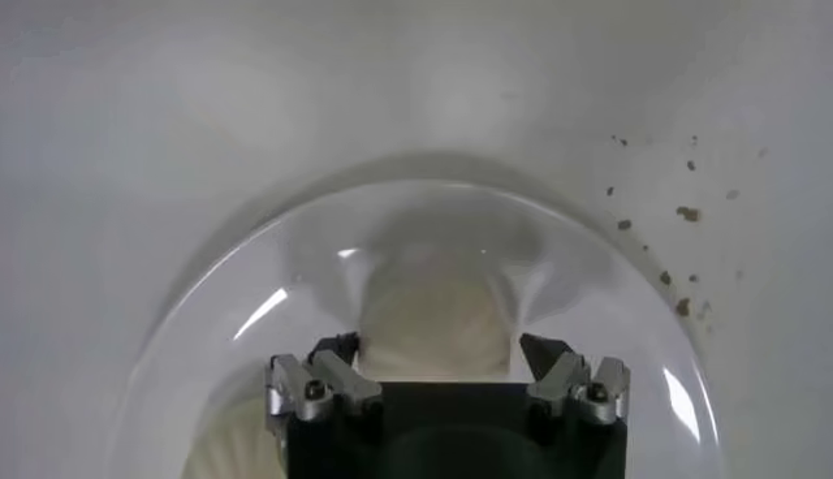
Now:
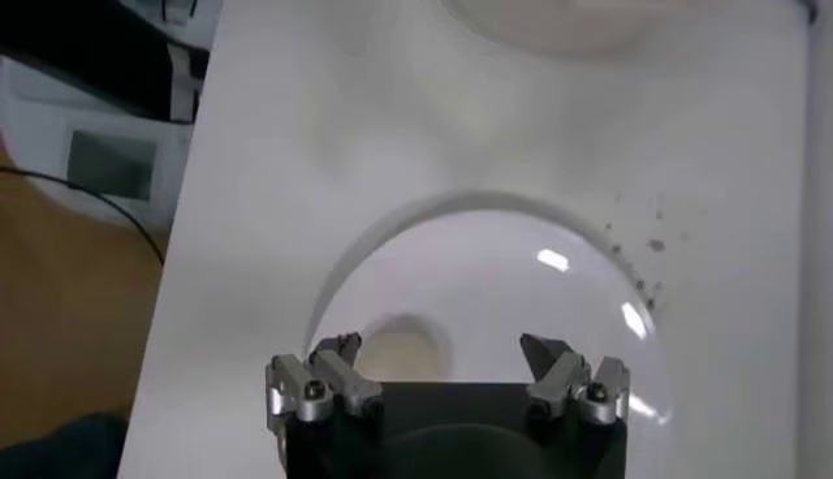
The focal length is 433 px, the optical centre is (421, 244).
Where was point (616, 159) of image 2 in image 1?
[617, 83]
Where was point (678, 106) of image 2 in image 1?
out of view
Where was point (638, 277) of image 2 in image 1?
[660, 267]
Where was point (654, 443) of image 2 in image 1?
out of view
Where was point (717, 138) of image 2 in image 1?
[778, 36]
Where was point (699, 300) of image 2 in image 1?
[757, 295]
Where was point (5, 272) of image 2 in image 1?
out of view
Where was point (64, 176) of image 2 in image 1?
out of view
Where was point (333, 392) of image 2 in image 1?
on the gripper
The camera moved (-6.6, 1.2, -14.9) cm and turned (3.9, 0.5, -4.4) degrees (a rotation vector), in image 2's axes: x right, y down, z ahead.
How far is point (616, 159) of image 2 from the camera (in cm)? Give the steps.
Match in image 1: (617, 83)
Lens distortion: small
With the camera's turn undone = (617, 83) rotated by (-3.9, -0.5, 4.4) degrees = (619, 131)
Disparity in y = 131 − 159 = -28 px
Pixels from centre = 131 − 244 = -113 px
Depth = (focal length × move down − pixels from centre × move ahead) / disparity = (433 × 1.2 − (-113) × (-14.9)) / (-28) = (519.6 − 1683.7) / (-28) = -1164.1 / (-28) = 41.6 cm
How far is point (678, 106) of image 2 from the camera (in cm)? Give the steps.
Match in image 1: out of view, so can't triangulate
Estimated depth ≈ 42.8 cm
